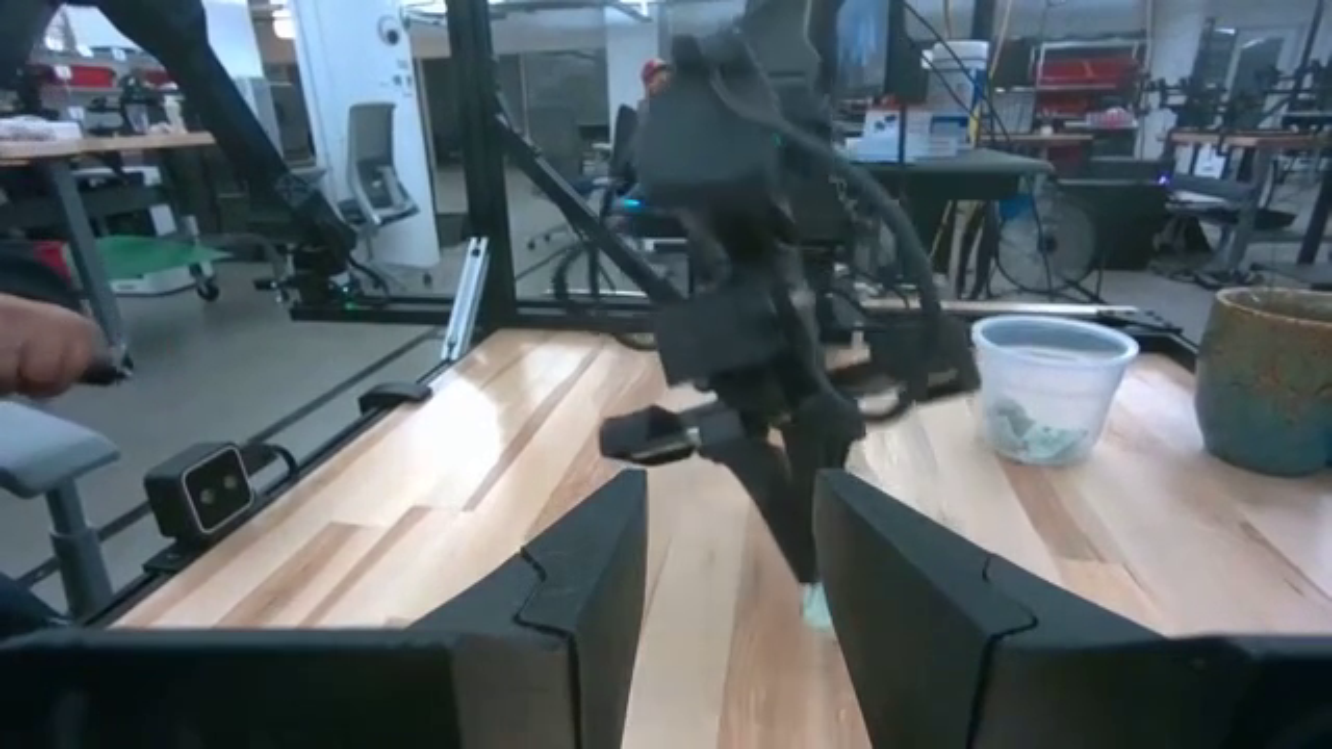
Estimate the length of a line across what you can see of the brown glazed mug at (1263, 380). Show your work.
Actual span: about 13.4 cm
Opposite edges: (1263, 290), (1263, 471)
Span in the image = 471 - 290 = 181 px
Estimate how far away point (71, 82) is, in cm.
347.5
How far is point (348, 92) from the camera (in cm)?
354.9
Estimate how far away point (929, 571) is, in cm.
7.1
